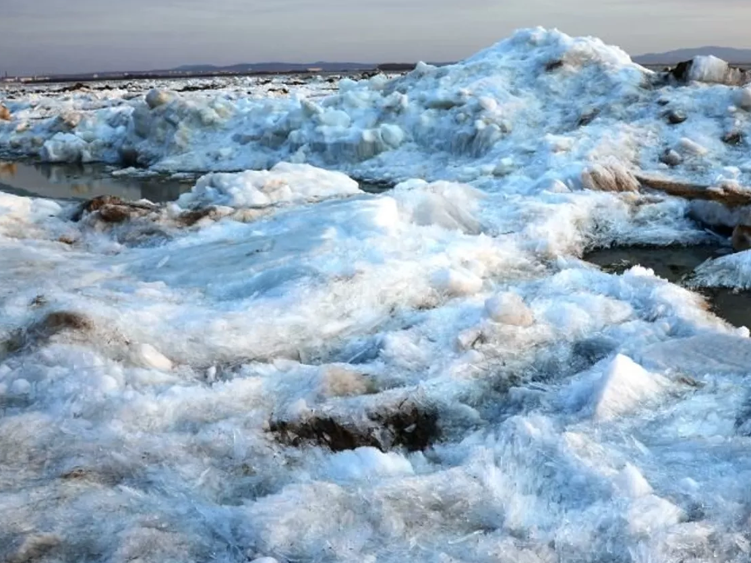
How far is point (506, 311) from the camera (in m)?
5.191
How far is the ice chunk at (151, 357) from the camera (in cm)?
435.9
